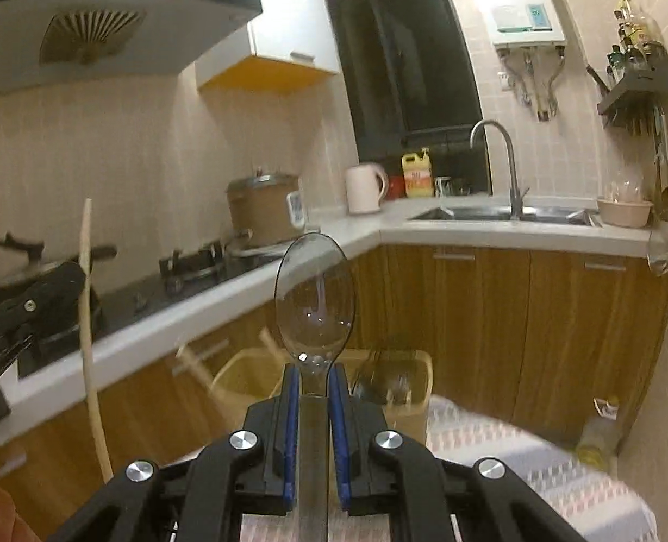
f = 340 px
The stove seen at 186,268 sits eighty-nine centimetres from the camera.
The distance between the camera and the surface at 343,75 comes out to one hundred sixty-nine centimetres.
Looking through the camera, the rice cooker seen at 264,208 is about one hundred ten centimetres away.
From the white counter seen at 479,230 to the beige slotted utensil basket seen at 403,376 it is eighty-one centimetres.
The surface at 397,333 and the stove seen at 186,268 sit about seventy-nine centimetres from each other.
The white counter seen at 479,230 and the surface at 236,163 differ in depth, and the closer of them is the white counter seen at 479,230.
